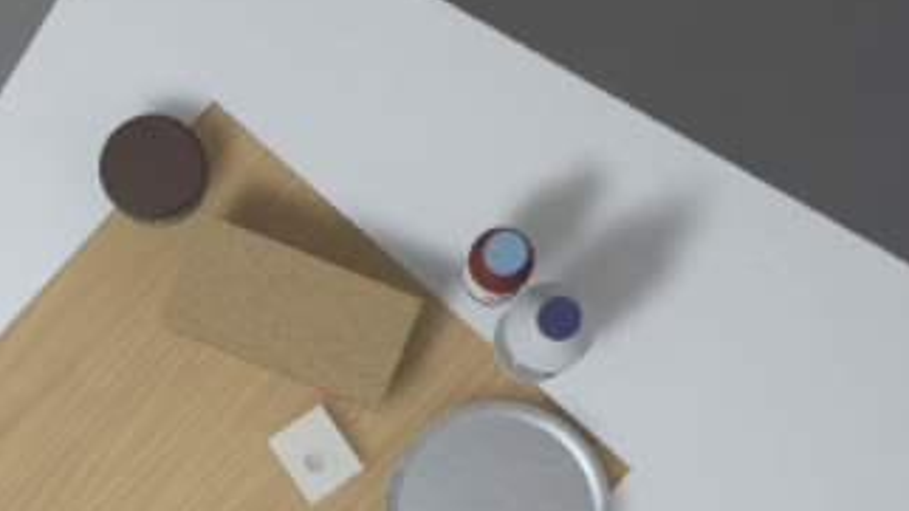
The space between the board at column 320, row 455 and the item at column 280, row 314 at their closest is 1.0 centimetres.
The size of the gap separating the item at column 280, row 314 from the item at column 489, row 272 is 3.9 centimetres.
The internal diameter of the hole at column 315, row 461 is 1.7 centimetres.
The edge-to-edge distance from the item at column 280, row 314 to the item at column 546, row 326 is 6.1 centimetres.
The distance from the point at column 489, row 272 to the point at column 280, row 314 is 16.1 centimetres.
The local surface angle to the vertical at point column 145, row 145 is 90°.
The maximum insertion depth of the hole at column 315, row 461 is 0.8 centimetres.
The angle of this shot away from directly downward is 10°.
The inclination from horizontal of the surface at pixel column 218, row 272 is 0°.
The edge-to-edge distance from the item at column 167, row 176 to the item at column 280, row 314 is 1.7 centimetres.
